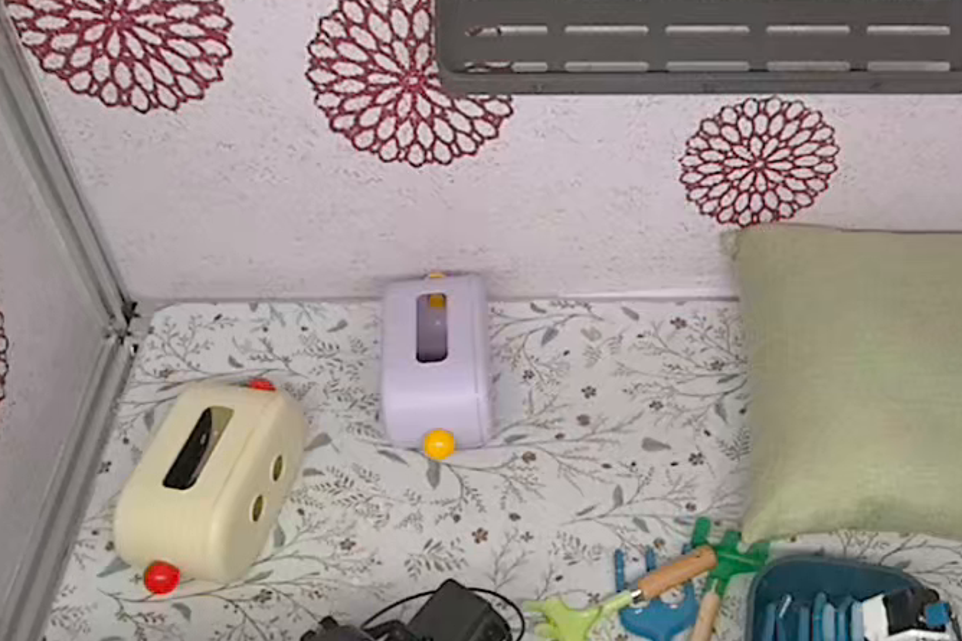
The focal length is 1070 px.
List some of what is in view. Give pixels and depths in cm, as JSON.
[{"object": "small blue rake yellow handle", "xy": [666, 620], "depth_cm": 98.2}, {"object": "dark green rake wooden handle", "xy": [733, 558], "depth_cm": 101.8}, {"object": "green square pillow", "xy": [926, 388], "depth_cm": 99.6}, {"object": "purple toy toaster box", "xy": [437, 378], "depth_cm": 105.0}, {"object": "cream toy tissue box", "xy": [209, 474], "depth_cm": 97.0}]
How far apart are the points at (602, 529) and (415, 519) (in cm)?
18.5
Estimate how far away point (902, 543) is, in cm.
104.1
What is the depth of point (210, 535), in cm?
93.6
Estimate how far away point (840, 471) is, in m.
0.968
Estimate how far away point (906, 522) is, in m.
0.962
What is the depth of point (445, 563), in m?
1.023
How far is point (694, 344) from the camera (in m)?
1.212
